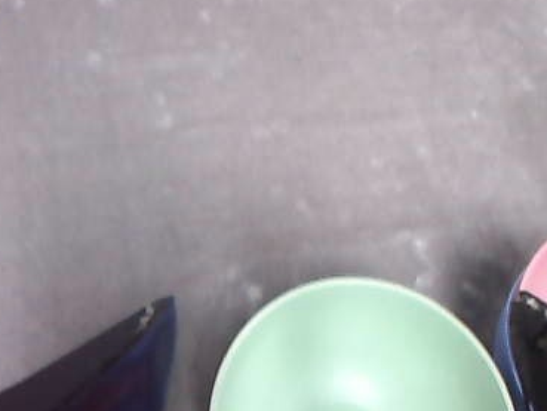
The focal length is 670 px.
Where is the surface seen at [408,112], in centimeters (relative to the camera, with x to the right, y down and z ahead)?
(11.4, -7.9, 55.8)

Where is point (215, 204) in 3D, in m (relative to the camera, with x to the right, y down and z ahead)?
(-0.040, -0.001, 0.478)

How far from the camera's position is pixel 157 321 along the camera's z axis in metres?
0.120

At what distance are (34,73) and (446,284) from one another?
34.3 cm

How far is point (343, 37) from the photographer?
60.2 cm

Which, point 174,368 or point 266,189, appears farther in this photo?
point 266,189

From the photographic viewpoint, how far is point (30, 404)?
0.309 feet

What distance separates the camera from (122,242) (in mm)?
450

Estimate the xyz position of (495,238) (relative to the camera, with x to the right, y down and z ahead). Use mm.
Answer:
(166, 25, 491)

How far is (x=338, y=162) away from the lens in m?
0.515

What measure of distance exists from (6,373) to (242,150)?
0.215 m

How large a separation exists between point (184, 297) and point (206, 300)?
14 mm

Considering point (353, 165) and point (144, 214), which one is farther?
point (353, 165)

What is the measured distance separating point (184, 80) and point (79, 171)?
11.7 cm

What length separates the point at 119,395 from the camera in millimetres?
107

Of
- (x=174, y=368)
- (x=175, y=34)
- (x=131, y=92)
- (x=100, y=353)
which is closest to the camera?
(x=100, y=353)

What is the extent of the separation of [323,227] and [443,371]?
14.4 centimetres

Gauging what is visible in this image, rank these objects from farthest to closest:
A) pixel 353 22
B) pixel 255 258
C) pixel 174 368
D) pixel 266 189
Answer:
pixel 353 22, pixel 266 189, pixel 255 258, pixel 174 368

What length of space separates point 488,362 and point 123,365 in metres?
0.286

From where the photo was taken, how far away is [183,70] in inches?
21.66

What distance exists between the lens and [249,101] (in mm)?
540

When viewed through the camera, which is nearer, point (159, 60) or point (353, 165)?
point (353, 165)

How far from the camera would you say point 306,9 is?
61.9 cm
